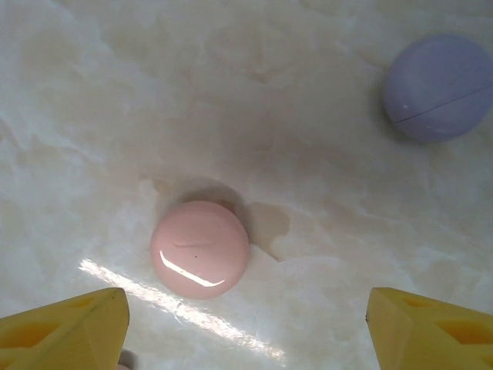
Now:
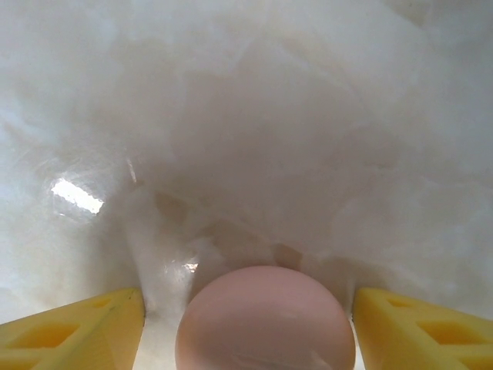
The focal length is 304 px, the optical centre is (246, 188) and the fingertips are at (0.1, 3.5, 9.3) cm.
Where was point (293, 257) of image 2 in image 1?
[230, 206]
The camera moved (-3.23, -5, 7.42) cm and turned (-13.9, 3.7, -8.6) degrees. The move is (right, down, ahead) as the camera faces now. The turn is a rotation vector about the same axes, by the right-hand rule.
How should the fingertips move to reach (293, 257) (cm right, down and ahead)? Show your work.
Same point in image 1: (230, 206)
Lens distortion: small
Corrected for the turn = (230, 206) rotated by (13.9, -3.7, 8.6) degrees = (213, 128)
Shift in y = 128 - 257 = -129 px
Pixels from centre = 128 - 188 = -60 px
Depth = (focal length * move down - pixels from centre * move ahead) / shift = (304 * (-5) - (-60) * 7.42) / (-129) = (-1520 - (-445.2)) / (-129) = -1074.8 / (-129) = 8.3 cm
Right of the camera = (x - centre x) * depth / focal length = (293 - 246) * 8.3 / 304 = 1.3 cm
Down from the camera = (y - centre y) * depth / focal length = (257 - 188) * 8.3 / 304 = 1.9 cm
From the fingertips = (right, down, depth) - fingertips = (1.3, 1.9, 8.3) - (0.1, 3.5, 9.3) = (1.2, -1.6, -1.0) cm
Between the fingers? no
